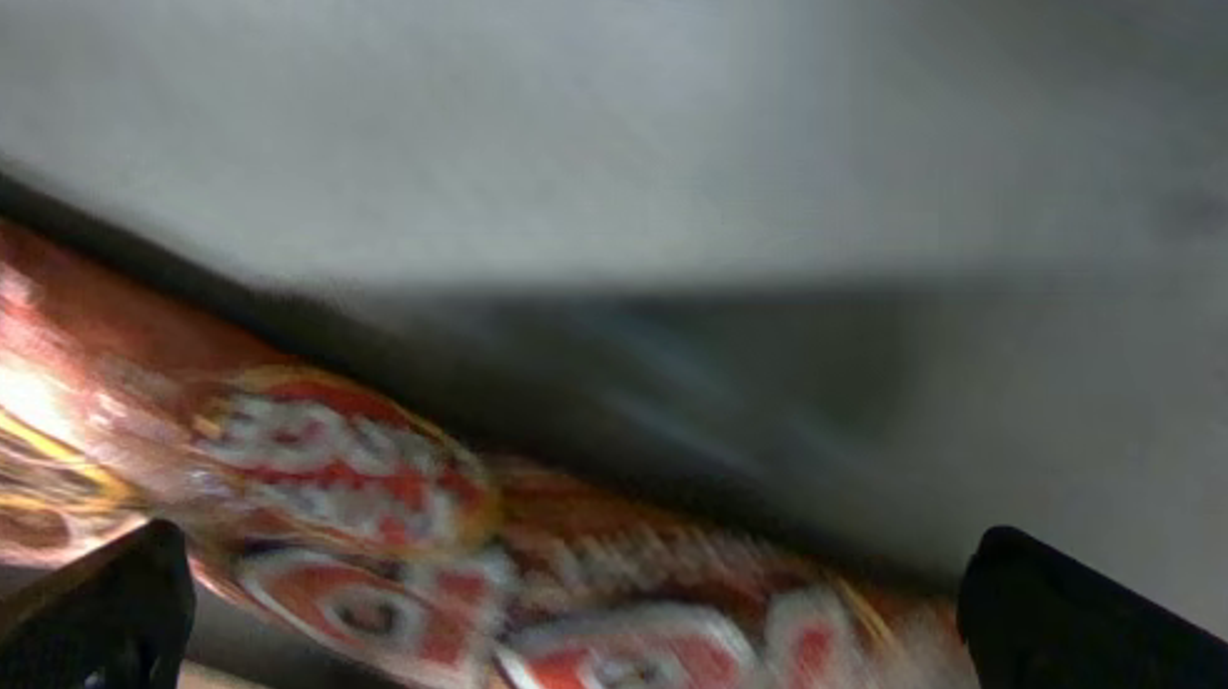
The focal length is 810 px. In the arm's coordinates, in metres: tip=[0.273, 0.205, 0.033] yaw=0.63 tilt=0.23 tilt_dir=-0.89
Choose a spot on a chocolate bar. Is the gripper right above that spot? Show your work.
Chocolate bar: pixel (18, 408)
Going straight down, the gripper lands at: (561, 513)
Error right in the image ≈ -0.058 m
Error up in the image ≈ 0.022 m
Image right, in the arm's axes = (cos(yaw), sin(yaw)) = (cos(0.63), sin(0.63)) = (0.808, 0.589)
Image up, in the arm's axes = (-sin(yaw), cos(yaw)) = (-0.589, 0.808)
Move = error right × image right + error up × image up = -0.058 × (0.808, 0.589) + 0.022 × (-0.589, 0.808) = (-0.060, -0.016) m
Goal = tip + move = (0.273, 0.205) + (-0.060, -0.016) = (0.213, 0.189) m
Distance to move = √((-0.060)² + (-0.016)²) = 0.062 m
Lined up (within 0.02 m)? 0.062 ≥ 0.02, so no
